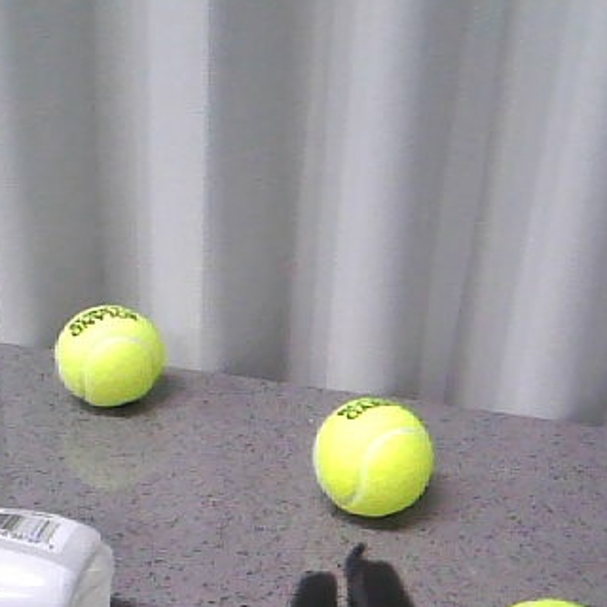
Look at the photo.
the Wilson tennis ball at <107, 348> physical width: 0.067m.
